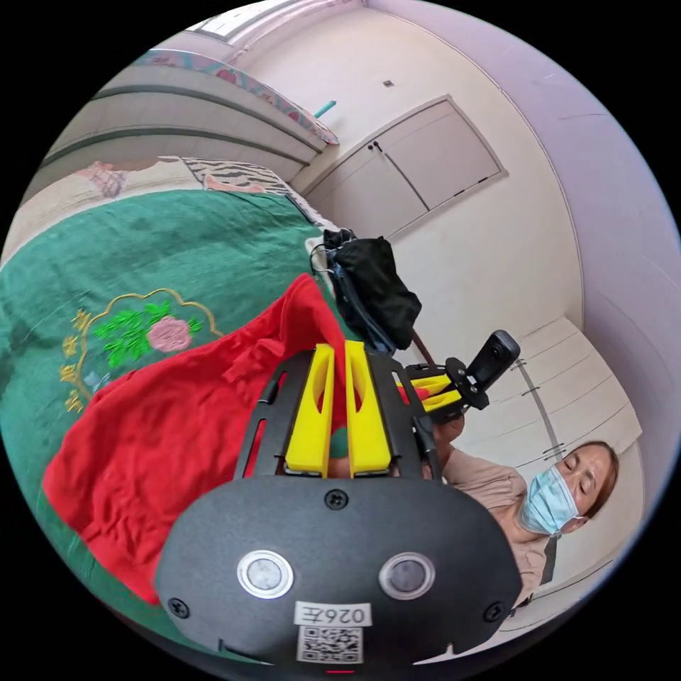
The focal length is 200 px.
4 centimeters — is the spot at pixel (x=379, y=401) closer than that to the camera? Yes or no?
No
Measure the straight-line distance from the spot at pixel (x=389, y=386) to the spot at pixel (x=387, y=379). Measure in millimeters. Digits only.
5
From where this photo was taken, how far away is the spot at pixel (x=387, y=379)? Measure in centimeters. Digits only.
9.6
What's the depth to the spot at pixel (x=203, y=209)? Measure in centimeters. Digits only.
34.7
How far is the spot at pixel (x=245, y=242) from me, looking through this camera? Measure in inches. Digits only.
17.6
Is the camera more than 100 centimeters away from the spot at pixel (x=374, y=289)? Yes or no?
No
